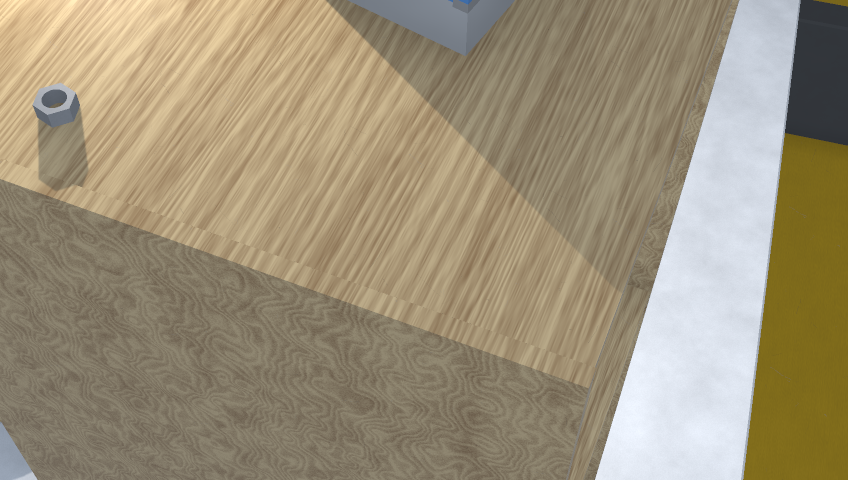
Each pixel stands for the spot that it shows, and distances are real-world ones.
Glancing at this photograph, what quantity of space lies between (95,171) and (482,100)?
5.24 inches

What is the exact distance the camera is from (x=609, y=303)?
14.15 inches

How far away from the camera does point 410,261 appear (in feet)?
1.21

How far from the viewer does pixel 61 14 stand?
0.43 meters

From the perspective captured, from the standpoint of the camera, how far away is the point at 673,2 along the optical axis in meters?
0.44

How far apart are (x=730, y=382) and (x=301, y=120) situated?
2.158ft

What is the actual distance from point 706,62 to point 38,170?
0.768ft

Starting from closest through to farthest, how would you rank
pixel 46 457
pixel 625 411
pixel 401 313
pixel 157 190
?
1. pixel 401 313
2. pixel 157 190
3. pixel 46 457
4. pixel 625 411

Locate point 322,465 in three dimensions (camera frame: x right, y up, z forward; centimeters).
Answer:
(-4.1, -9.0, 46.9)

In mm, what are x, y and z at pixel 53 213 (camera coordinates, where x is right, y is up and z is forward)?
(-123, 9, 390)

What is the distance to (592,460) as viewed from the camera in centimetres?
87.7

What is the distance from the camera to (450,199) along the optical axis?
382 mm

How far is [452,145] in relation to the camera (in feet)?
1.30

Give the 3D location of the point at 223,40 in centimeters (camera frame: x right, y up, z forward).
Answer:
(-7.2, 7.2, 42.4)

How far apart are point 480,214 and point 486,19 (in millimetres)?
82

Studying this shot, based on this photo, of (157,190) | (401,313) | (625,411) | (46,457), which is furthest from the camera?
(625,411)

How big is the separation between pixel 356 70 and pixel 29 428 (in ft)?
0.94

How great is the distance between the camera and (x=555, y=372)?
0.34 metres

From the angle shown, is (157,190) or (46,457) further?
(46,457)

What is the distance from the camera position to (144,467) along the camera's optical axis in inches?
22.06

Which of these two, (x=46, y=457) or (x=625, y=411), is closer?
(x=46, y=457)

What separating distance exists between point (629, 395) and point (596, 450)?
11.0 cm

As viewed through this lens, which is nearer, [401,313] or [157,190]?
[401,313]
